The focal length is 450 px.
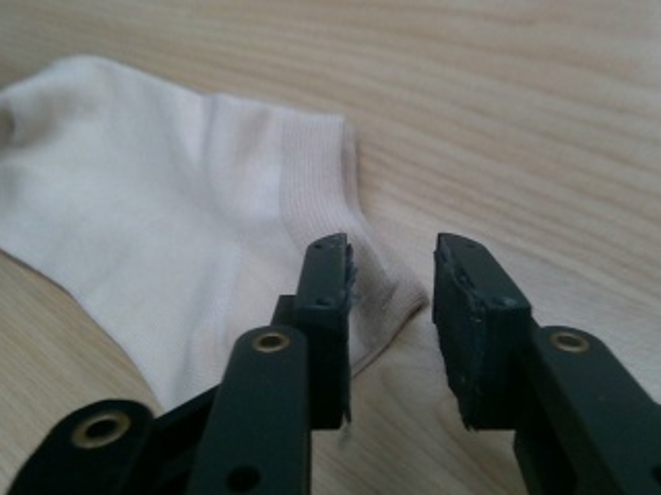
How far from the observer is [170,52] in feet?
0.668

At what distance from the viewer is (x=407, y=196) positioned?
5.28 inches

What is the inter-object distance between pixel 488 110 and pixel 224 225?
0.091 m

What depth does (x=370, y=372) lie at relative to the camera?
11.5 cm

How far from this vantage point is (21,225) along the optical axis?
17.4cm

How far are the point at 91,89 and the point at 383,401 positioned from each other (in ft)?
0.545

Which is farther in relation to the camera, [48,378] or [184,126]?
[184,126]

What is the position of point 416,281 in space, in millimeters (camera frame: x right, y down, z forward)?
(20, 8, 103)

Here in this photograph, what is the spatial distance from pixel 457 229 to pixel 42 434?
134mm

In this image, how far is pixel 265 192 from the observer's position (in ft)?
0.462

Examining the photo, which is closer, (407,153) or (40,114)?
(407,153)

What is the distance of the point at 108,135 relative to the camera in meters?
0.180

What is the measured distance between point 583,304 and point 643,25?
3.86 inches

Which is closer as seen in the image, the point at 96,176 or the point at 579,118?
the point at 579,118

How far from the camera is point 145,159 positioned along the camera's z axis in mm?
171

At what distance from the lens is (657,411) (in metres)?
0.052

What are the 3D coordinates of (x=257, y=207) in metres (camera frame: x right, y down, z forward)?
(-0.022, -0.012, 0.139)
